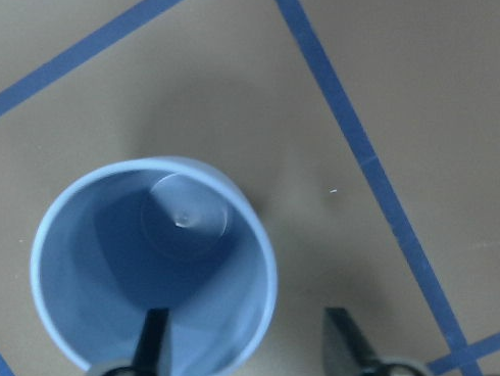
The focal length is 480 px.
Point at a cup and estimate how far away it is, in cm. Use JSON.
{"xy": [146, 233], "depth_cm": 24.0}
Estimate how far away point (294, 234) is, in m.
0.252
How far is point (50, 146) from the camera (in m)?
0.251
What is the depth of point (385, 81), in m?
0.231
